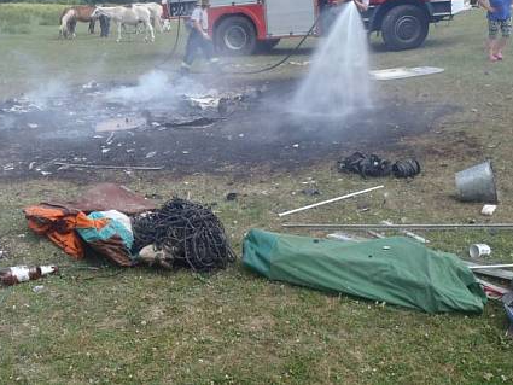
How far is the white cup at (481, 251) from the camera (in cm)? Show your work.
Edges: (468, 252), (491, 248)
Physical size ~ 16.7 cm
Size in pixels = sqrt((491 - 468)**2 + (252 - 248)**2) = 23 px
Focal length ~ 580 px
Distance from the camera = focal length * physical size / size in pixels = 580 * 16.7 / 23 = 421.1 cm
